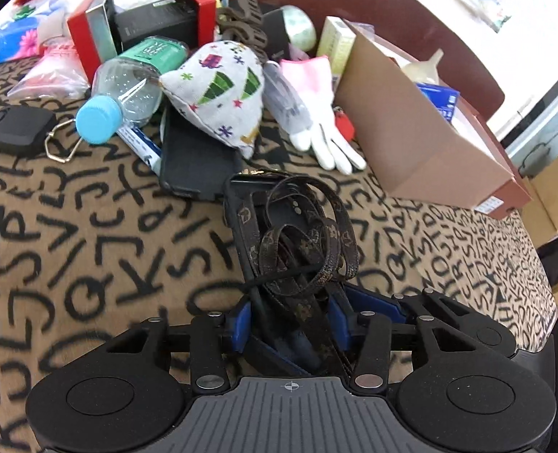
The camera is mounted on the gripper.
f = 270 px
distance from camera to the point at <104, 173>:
174 millimetres
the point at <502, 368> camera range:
48 millimetres
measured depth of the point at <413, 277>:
242 millimetres
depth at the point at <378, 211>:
274 millimetres
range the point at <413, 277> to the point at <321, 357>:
160 millimetres
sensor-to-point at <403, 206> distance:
311 millimetres
